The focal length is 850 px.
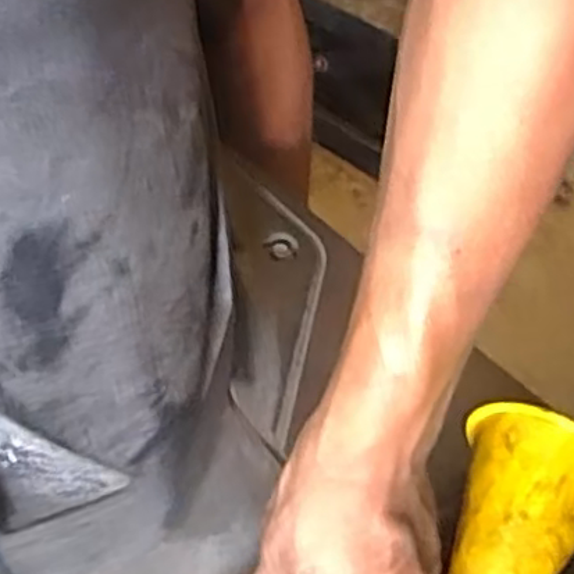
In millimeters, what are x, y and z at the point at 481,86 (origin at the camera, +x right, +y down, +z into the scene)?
(52, -53, 225)

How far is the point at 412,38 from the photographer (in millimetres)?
241

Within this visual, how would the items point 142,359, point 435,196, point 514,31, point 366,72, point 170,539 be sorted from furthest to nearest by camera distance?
1. point 366,72
2. point 170,539
3. point 142,359
4. point 435,196
5. point 514,31

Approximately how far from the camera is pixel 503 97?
8.90 inches

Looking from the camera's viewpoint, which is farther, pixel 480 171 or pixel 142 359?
pixel 142 359

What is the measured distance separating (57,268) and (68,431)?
0.212ft

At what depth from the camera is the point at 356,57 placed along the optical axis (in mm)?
1056

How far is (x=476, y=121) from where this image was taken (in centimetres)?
23.0

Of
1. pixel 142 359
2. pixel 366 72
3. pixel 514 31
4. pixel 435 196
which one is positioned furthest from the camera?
pixel 366 72

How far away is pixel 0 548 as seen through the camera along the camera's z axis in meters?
0.30

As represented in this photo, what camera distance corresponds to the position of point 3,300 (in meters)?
0.24

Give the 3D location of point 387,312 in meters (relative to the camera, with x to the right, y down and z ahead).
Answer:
(0.031, 0.008, 0.263)

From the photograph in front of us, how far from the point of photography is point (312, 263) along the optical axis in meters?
0.50

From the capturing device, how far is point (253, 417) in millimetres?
432

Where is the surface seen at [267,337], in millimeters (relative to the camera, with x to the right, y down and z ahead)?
(-11, 27, 460)

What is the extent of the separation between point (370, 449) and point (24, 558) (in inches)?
5.28

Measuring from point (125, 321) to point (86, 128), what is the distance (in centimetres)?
7.2

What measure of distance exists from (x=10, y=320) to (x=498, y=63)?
155 millimetres

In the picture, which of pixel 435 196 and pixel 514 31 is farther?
pixel 435 196

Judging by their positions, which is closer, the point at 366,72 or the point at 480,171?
the point at 480,171

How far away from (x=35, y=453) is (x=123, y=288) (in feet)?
0.22

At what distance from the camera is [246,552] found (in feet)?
1.28

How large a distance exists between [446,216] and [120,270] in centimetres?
10.5
